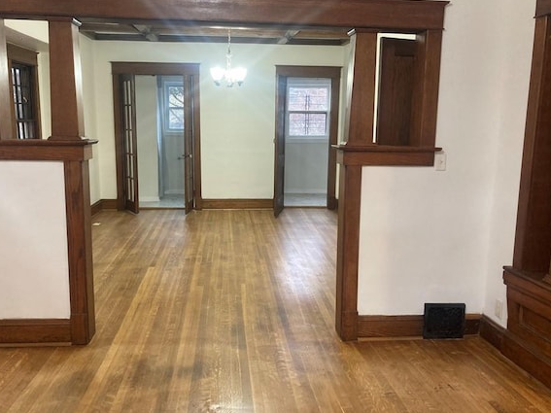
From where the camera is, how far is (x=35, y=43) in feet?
17.3

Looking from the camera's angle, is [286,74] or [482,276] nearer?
[482,276]

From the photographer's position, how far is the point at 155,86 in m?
8.27

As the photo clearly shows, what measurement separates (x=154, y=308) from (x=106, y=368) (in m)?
0.93

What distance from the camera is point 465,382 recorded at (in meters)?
2.76

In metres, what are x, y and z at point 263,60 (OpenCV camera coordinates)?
(-0.19, -2.33, 7.54)

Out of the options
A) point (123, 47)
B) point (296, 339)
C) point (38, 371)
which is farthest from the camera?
point (123, 47)

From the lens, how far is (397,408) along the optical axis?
2.49m

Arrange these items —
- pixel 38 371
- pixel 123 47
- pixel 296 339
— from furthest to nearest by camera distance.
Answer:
pixel 123 47 → pixel 296 339 → pixel 38 371

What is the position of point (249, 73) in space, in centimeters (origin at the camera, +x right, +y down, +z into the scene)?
(-42, -213, 756)

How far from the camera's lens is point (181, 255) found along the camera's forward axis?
524cm

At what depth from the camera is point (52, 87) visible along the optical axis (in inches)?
112

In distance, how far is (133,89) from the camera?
7.30 m

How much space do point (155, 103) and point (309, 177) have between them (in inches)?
131

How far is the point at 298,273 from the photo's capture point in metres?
4.69

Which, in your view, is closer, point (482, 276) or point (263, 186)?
point (482, 276)

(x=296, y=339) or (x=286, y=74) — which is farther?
(x=286, y=74)

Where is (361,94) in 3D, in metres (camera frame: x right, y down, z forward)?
(0.55, -0.72, 3.04)

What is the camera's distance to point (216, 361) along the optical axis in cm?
296

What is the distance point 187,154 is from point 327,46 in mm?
2826

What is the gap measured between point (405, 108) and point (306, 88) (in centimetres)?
626

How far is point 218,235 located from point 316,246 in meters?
1.30

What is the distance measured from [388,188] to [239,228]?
3.61 metres
